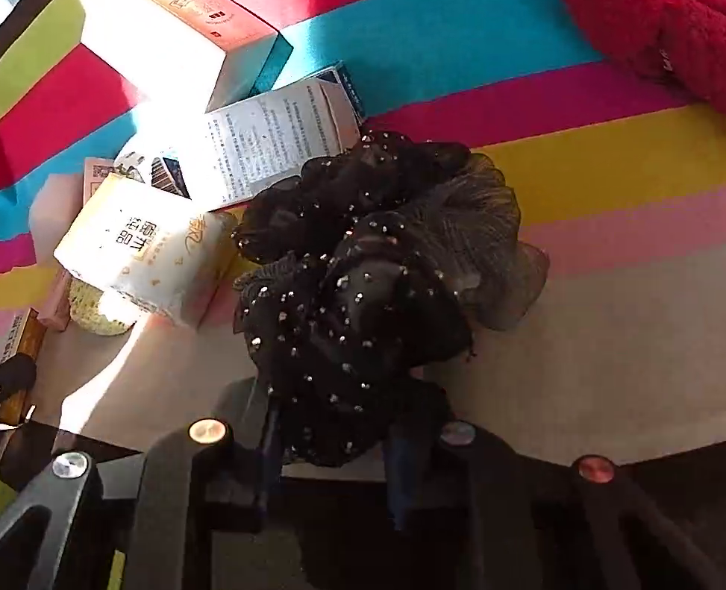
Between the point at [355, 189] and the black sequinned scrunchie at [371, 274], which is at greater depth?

point at [355, 189]

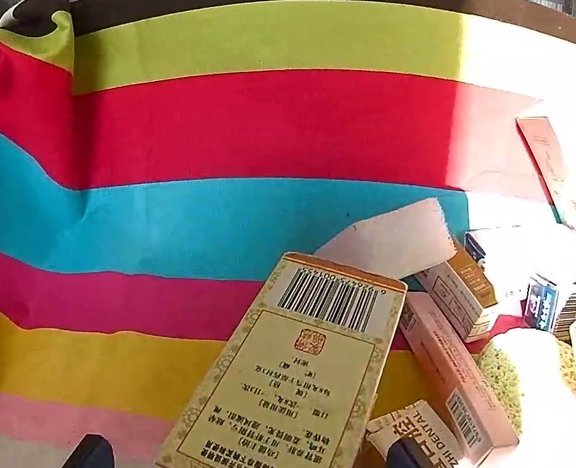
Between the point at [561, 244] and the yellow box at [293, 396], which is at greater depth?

point at [561, 244]

